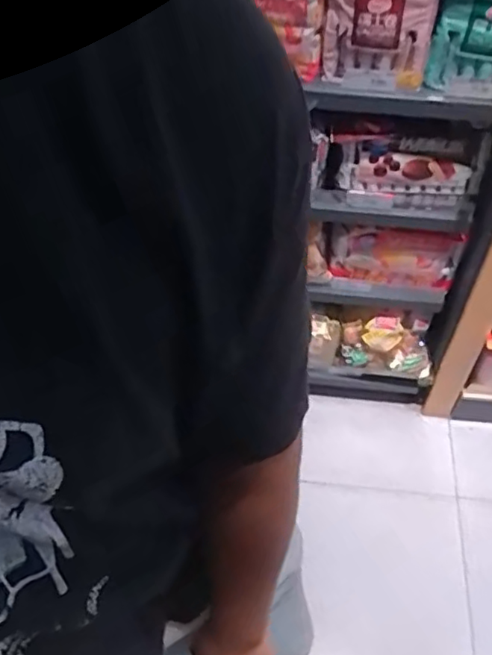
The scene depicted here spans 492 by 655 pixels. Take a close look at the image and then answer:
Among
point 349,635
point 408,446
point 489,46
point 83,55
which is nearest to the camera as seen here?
point 83,55

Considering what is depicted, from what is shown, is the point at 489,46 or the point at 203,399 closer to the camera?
the point at 203,399

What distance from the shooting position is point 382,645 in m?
1.38

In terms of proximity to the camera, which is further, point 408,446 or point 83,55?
point 408,446

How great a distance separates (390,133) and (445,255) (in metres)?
0.34

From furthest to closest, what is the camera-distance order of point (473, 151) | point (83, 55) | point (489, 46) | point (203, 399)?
point (473, 151), point (489, 46), point (203, 399), point (83, 55)

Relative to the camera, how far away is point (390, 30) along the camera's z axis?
98.1cm

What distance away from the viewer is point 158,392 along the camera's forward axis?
0.30 meters

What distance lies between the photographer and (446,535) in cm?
148.1

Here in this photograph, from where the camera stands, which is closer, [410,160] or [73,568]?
[73,568]

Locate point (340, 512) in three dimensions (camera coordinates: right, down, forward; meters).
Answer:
(0.257, 0.504, 1.580)

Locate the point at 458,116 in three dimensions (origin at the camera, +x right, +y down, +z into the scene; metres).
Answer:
(0.396, -0.394, 1.089)

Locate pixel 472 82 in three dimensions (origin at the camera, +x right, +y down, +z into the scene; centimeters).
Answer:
(39.7, -42.8, 102.3)

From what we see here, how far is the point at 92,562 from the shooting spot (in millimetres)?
376

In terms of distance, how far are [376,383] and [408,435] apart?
177 mm

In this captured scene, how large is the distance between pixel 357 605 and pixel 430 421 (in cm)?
53.7

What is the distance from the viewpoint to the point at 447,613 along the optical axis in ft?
4.56

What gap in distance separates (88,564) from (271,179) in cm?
26.5

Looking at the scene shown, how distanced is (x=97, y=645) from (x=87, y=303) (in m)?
0.35

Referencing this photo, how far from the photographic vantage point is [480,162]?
1148 mm

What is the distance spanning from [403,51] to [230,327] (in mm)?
887

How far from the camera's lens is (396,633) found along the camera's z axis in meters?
1.39

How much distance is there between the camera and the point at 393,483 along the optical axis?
1.60m
